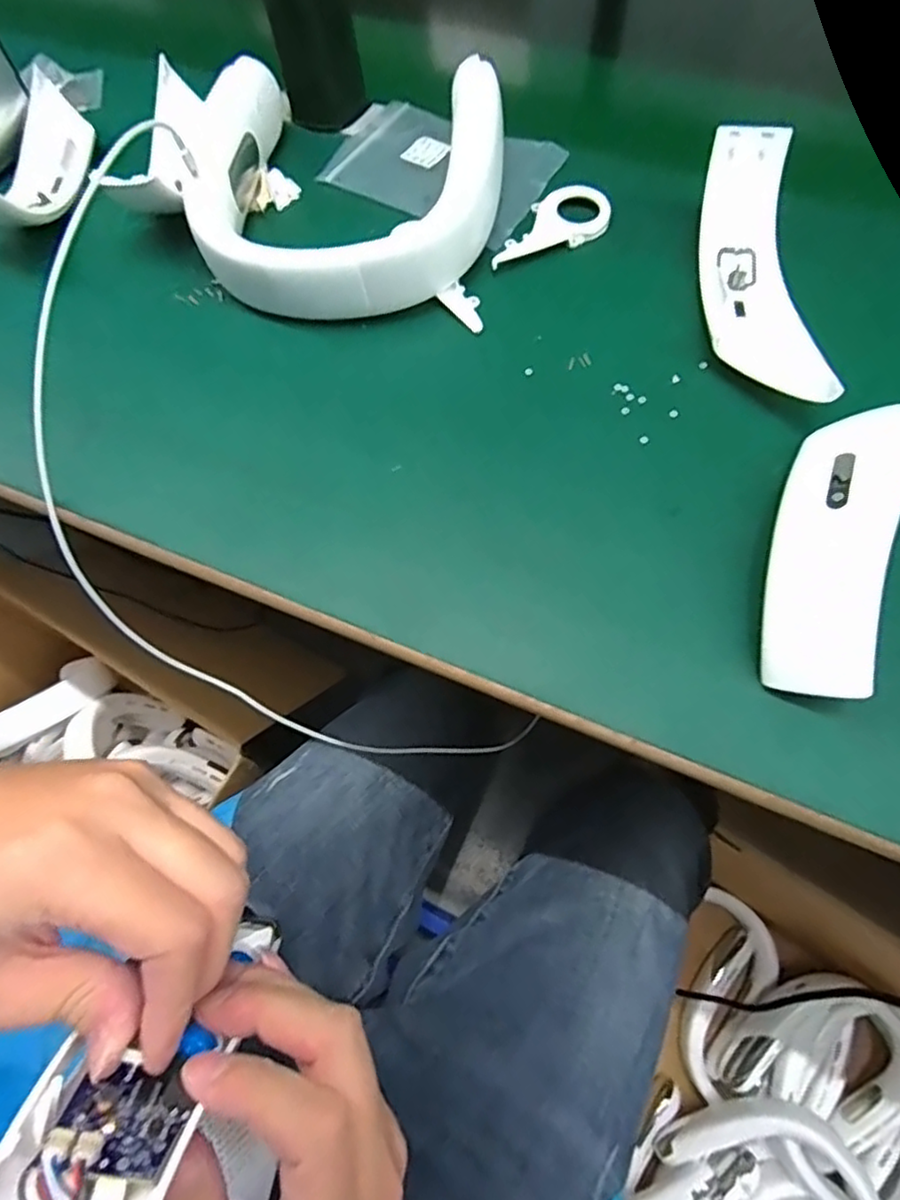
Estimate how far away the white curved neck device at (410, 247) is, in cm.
39.4
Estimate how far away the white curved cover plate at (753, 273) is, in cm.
35.2
